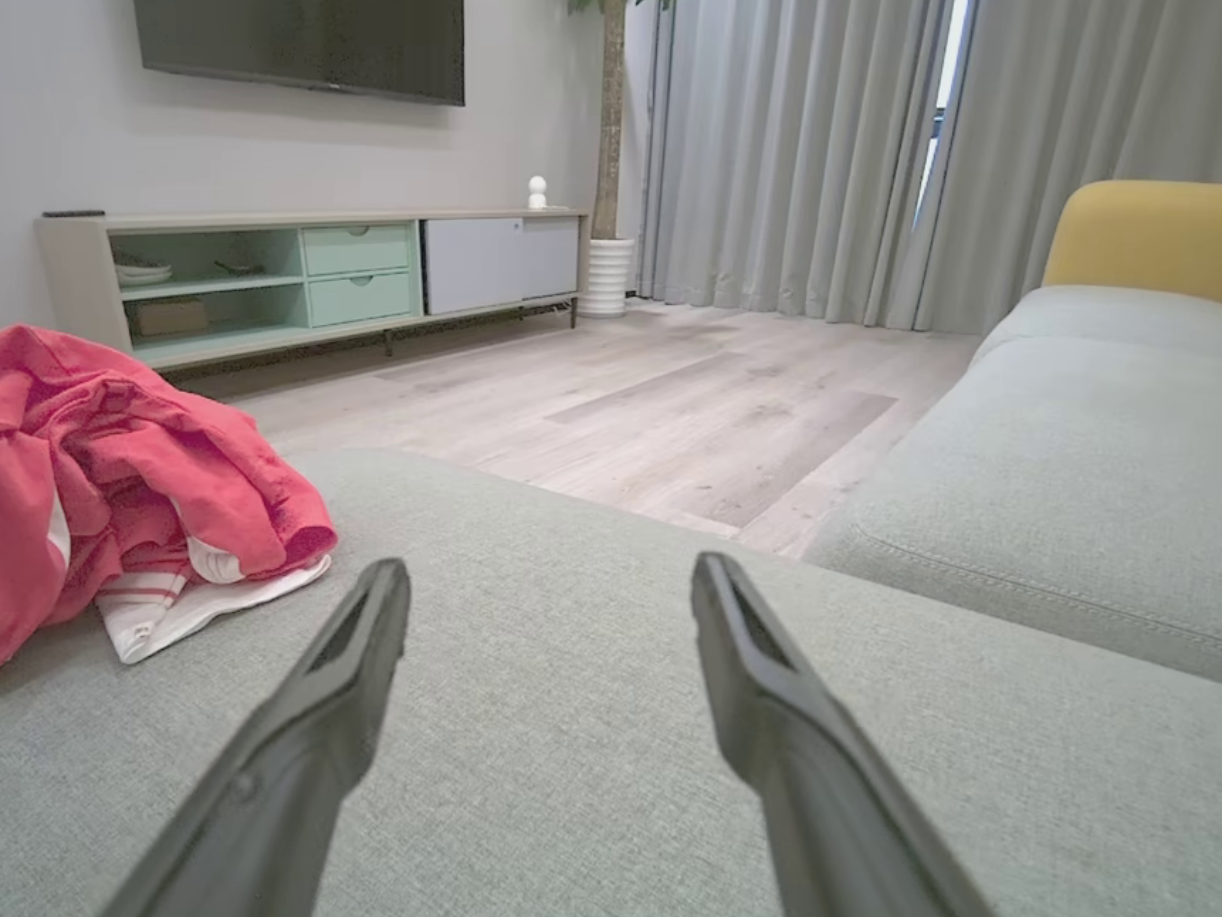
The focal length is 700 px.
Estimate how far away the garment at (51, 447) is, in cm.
34.0
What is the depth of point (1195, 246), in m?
1.944
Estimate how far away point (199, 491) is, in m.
0.349
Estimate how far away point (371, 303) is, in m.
2.260
